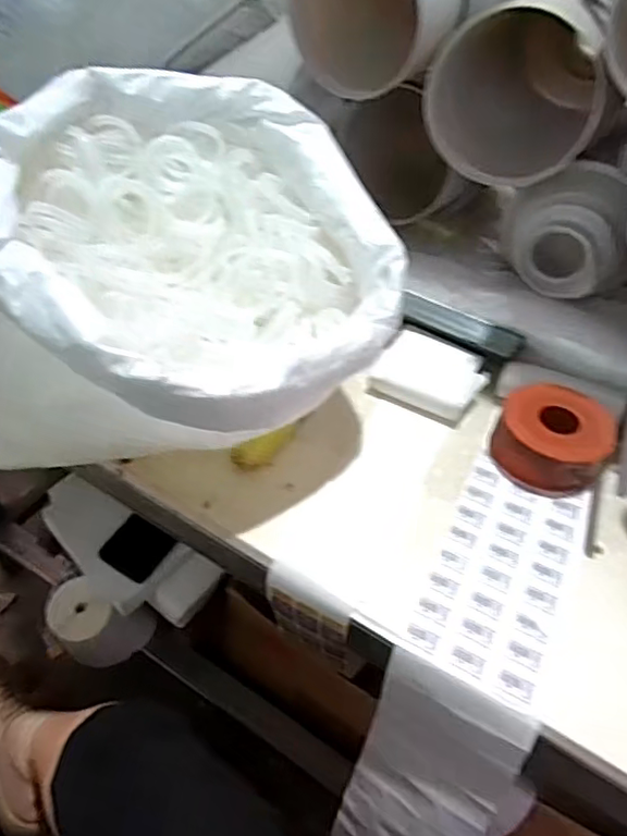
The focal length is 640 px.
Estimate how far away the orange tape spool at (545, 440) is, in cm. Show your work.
Endpoints: (489, 440), (617, 440)
True size ≈ 12.2 cm
Size in pixels = 617 − 489 = 128 px
Distance = focal length × true size / size in pixels = 640 × 12.2 / 128 = 61.0 cm
